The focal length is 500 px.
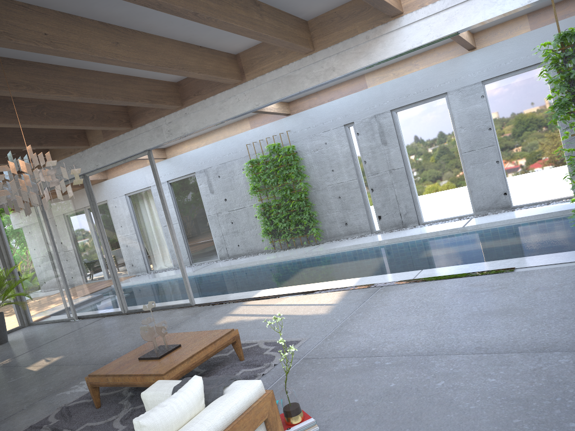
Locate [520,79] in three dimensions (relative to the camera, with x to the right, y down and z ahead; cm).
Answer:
(422, -245, 901)

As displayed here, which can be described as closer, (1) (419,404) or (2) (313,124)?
(1) (419,404)

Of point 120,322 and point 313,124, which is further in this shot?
point 313,124

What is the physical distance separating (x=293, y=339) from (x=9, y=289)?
282 inches

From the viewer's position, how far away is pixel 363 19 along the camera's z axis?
19.2ft

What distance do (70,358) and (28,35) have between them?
4651mm

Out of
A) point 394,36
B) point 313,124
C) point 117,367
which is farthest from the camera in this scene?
point 313,124

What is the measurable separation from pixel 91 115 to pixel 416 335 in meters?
5.77

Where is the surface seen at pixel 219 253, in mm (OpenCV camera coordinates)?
(-1847, 1041, 13482)

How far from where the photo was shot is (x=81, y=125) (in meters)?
7.39

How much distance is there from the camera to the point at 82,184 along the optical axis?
9393 mm

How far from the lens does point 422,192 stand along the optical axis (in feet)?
34.0

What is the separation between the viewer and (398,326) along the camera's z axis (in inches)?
192

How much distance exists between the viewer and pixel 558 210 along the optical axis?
8.20 metres

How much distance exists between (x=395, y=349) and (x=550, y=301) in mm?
1487

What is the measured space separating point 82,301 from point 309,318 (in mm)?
6135

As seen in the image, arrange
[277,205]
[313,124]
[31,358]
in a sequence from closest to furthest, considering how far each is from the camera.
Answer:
[31,358] → [313,124] → [277,205]

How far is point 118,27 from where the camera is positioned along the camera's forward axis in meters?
5.21

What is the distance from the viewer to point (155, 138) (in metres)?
7.99

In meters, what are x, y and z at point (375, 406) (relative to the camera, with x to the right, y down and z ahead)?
(0.61, 1.32, 3.43)

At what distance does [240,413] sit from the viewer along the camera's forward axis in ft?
9.44

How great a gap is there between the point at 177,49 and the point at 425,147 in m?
5.93

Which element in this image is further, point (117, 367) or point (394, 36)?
point (394, 36)
